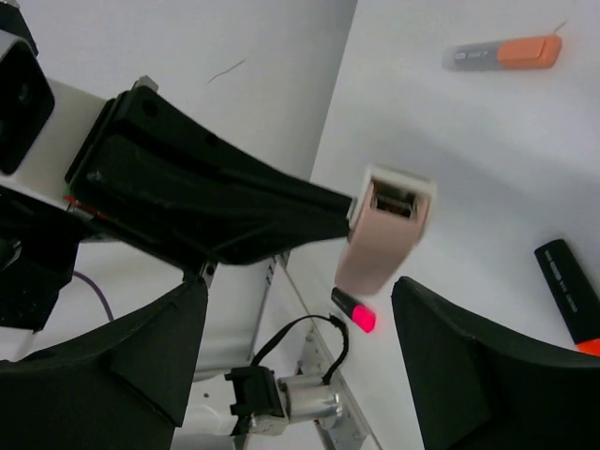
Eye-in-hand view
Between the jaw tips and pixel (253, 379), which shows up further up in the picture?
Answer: The jaw tips are further up in the picture.
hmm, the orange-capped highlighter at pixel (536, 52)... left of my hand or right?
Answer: Right, I think.
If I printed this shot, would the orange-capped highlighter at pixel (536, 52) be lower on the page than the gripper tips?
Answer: No.
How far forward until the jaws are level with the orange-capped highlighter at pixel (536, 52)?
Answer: The orange-capped highlighter at pixel (536, 52): 20.8 cm.
